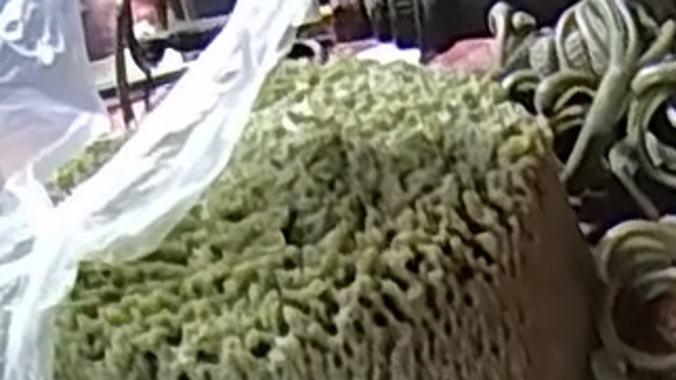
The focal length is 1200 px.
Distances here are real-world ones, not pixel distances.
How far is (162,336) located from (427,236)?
4.3cm

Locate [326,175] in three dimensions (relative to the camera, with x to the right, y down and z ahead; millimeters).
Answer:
(-2, -3, 207)

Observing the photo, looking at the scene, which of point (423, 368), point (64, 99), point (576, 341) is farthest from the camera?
point (64, 99)

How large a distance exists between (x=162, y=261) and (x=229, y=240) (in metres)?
0.012

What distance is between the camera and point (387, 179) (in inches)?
7.97

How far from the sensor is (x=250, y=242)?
196mm

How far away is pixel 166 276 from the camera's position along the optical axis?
0.197 metres

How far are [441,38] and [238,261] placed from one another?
13.6 centimetres

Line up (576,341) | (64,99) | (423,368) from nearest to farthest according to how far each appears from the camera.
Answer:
1. (423,368)
2. (576,341)
3. (64,99)

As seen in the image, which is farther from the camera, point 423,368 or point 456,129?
point 456,129

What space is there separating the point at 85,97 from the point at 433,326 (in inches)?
3.54

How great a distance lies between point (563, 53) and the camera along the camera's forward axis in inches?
10.36

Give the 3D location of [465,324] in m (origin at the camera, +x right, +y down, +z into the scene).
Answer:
(0.020, 0.021, 0.186)

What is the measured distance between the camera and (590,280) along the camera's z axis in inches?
8.28

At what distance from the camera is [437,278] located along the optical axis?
0.183 m

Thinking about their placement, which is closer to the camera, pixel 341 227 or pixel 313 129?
pixel 341 227

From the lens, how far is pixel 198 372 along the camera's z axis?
0.588ft

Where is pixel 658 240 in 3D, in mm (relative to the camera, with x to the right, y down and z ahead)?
(56, 9, 208)

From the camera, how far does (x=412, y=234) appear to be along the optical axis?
7.37 inches

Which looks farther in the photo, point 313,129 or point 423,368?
point 313,129

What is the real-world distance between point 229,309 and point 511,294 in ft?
0.147

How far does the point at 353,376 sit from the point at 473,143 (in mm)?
51

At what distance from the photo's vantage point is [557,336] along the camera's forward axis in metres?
0.200
